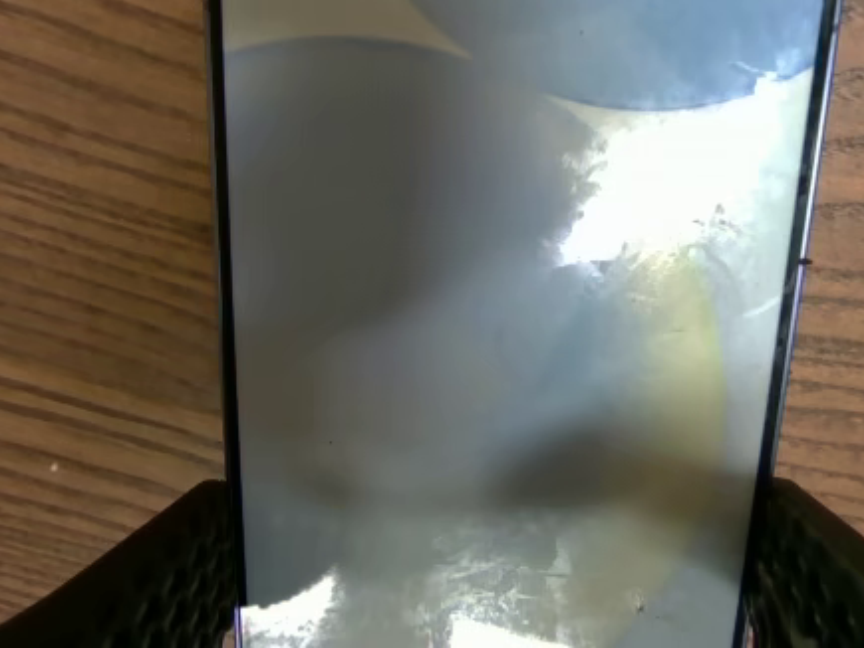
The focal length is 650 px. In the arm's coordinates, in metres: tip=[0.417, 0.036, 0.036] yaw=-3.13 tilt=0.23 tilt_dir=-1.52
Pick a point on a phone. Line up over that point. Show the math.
Phone: at (513, 231)
Where the gripper would land: (468, 520)
Offset right in the image ~ 0.005 m
Offset up in the image ~ 0.043 m
Image right, in the arm's axes = (cos(yaw), sin(yaw)) = (cos(-3.13), sin(-3.13)) = (-1.000, -0.012)
Image up, in the arm's axes = (-sin(yaw), cos(yaw)) = (0.012, -1.000)
Move = offset right * image right + offset up * image up = 0.005 * (-1.000, -0.012) + 0.043 * (0.012, -1.000) = (-0.004, -0.043) m
Target = tip + move = (0.417, 0.036) + (-0.004, -0.043) = (0.413, -0.007) m
Distance to move = sqrt((-0.004)**2 + (-0.043)**2) = 0.043 m
Lined up already (within 0.02 m)? 0.043 >= 0.02, so no
